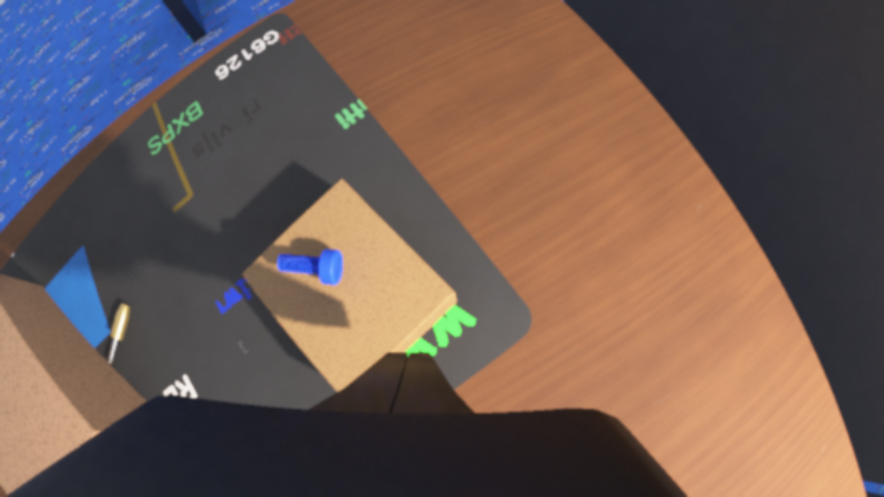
How far forward until the jaws are level with the plug at (119, 329)?
About 6.5 centimeters
If the end effector wanted to touch the box at (49, 384), how should it shift along each of its own axes?
19.1 centimeters left, 3.0 centimeters down, 0.1 centimeters forward
How far does the plug at (119, 329) sit to either side of the jaws?
18.8 centimeters left
